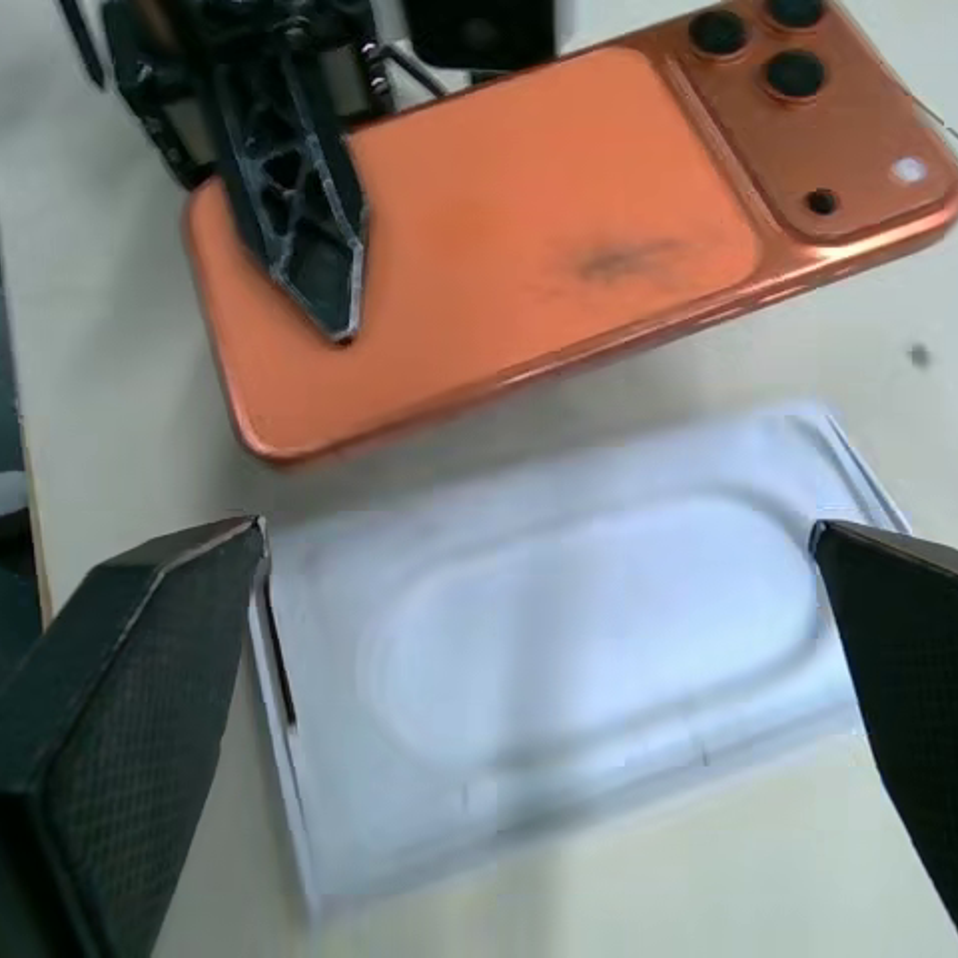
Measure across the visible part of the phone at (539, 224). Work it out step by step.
Real size ~ 15.5 cm
Edge pixels: (213, 338), (908, 96)
Apparent size = sqrt((908 - 213)**2 + (338 - 96)**2) = 736 px
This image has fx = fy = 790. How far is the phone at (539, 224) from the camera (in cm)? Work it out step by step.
Distance = focal length * real size / apparent size = 790 * 15.5 / 736 = 16.6 cm
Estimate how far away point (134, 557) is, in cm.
7.7
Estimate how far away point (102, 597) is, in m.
0.068
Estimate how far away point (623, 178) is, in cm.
16.3
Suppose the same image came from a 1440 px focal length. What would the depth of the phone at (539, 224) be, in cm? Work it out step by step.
Distance = focal length * real size / apparent size = 1440 * 15.5 / 736 = 30.3 cm
